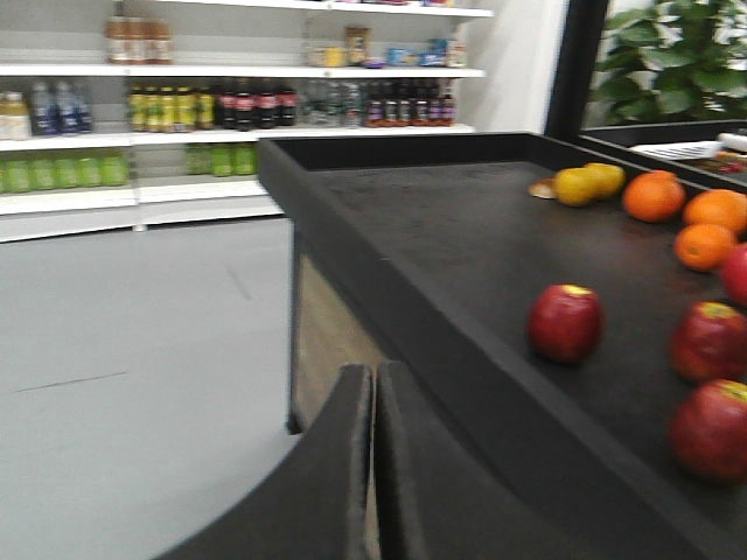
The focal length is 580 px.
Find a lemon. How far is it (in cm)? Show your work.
Location: (574, 183)
Edge pixels: (576, 168), (576, 205)
Size in the image = 205 - 168 = 37 px
Real size: about 7.3 cm
Depth = focal length * real size / size in the image = 580 * 7.3 / 37 = 114.4 cm
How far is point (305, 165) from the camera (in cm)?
126.5
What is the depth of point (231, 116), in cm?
279.7
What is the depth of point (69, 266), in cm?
229.8
